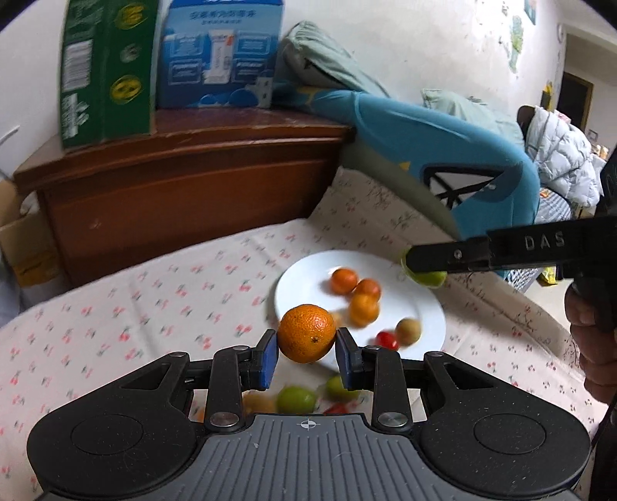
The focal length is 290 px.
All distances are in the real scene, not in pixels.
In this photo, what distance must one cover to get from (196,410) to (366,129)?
0.430m

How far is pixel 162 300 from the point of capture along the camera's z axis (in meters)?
0.300

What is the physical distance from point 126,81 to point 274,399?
0.351 meters

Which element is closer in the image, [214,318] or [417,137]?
[214,318]

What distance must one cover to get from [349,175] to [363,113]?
0.106 meters

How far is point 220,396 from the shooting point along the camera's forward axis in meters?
0.070

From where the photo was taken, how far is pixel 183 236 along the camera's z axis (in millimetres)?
381

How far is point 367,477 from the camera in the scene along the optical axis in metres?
0.042

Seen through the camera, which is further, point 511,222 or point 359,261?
point 359,261

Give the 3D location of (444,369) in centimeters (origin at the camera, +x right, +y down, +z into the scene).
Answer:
(4.4, 3.4, 8.3)

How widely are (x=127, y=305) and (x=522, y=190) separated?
1.562 feet

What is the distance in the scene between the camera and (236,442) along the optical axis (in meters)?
0.052

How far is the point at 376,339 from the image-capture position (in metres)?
0.290

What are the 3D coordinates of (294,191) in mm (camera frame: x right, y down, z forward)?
(-24, -122, 456)

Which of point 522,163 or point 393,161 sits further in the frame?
point 393,161

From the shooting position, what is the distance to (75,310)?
25.5 centimetres

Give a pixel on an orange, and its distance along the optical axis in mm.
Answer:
(307, 333), 143 mm

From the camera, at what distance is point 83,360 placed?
0.214 meters
